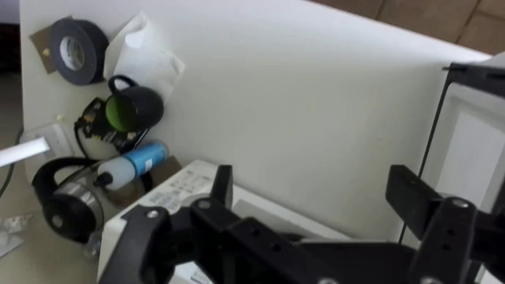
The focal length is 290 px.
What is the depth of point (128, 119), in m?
0.63
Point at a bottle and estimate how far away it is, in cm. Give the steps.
Position in the image: (123, 168)
Edge pixels: (95, 185), (163, 143)
Span in the image = sqrt((163 - 95)^2 + (185 - 143)^2) = 80 px
Physical span: about 18.8 cm
Distance = focal length * physical span / span in the image = 290 * 18.8 / 80 = 68.2 cm
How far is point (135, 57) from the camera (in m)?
0.67
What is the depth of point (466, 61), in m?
0.49
